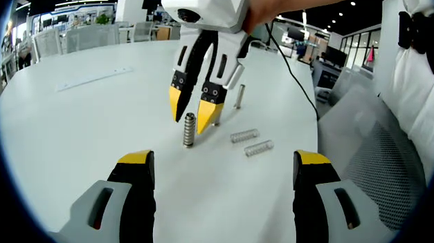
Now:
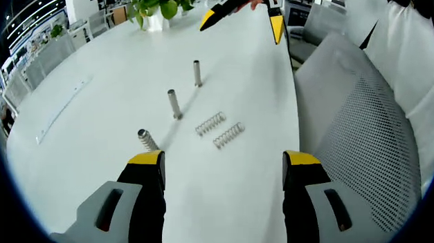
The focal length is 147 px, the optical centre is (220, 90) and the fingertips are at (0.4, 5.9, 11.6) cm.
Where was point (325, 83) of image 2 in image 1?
[344, 127]
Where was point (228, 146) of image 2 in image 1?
[256, 158]
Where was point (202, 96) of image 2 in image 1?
[239, 116]
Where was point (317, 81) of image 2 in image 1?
[338, 127]
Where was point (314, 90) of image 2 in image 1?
[334, 133]
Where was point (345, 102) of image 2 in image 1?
[362, 144]
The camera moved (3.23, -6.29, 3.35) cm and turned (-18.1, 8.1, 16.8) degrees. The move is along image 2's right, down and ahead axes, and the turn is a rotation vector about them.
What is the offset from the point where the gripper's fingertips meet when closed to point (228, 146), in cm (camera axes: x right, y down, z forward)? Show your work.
Same point in image 1: (256, 158)
Lens distortion: small
With the camera's turn undone = (256, 158) rotated by (18.1, -8.1, -16.8) degrees = (243, 98)
Disparity in y = 98 - 146 = -48 px
Pixels from centre = 98 - 90 = 8 px
Depth = (focal length * move down - pixels from centre * move ahead) / disparity = (147 * (-6.29) - 8 * 3.35) / (-48) = (-924.63 - 26.8) / (-48) = -951.43 / (-48) = 19.8 cm
Right of the camera ≈ 1.1 cm
Down from the camera ≈ 8.0 cm
Offset = (right, down, depth) - fingertips = (1.1, 8.0, 19.8) - (0.4, 5.9, 11.6) = (0.7, 2.1, 8.2) cm
Would closing now pinch that exact spot? no
